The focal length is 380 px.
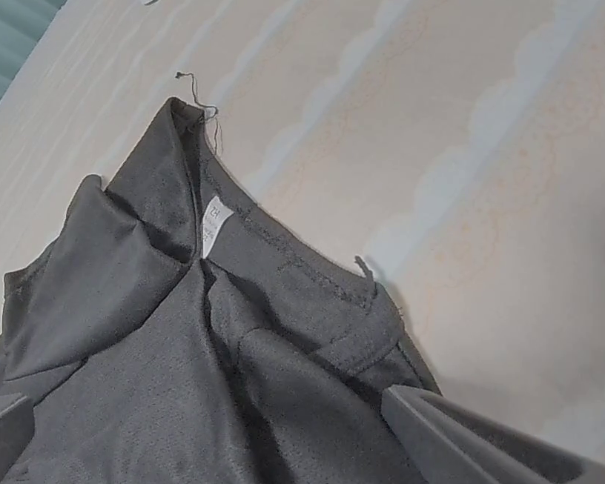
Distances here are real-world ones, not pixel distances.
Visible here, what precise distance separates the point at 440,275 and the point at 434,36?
0.321ft

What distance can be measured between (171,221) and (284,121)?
76 millimetres

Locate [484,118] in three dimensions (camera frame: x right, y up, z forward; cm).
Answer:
(6.4, 4.0, 12.7)

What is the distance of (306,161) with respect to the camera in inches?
6.48

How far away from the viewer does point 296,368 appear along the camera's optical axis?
120 millimetres

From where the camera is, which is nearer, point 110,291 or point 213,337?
point 213,337

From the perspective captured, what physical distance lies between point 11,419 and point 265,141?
0.506 ft

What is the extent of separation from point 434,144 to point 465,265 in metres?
0.044

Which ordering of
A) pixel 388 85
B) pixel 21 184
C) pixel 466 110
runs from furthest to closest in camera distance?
1. pixel 21 184
2. pixel 388 85
3. pixel 466 110

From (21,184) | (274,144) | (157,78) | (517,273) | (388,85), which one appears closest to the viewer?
(517,273)

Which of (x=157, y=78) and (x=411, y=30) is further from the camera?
(x=157, y=78)

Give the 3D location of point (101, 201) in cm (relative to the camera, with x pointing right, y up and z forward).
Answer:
(-12.5, 2.4, 21.9)

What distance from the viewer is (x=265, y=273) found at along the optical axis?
0.154 m

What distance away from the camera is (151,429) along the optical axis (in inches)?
5.34

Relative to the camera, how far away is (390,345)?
0.118 m

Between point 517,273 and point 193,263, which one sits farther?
point 193,263

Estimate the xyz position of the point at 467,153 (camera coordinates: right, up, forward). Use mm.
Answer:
(56, 28, 127)

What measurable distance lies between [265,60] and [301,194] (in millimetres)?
96

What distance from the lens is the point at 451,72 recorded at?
0.457 feet

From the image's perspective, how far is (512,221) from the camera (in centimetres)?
11.3

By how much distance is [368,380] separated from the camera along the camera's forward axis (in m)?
0.118

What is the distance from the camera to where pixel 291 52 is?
195 mm

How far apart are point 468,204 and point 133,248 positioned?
0.508 ft
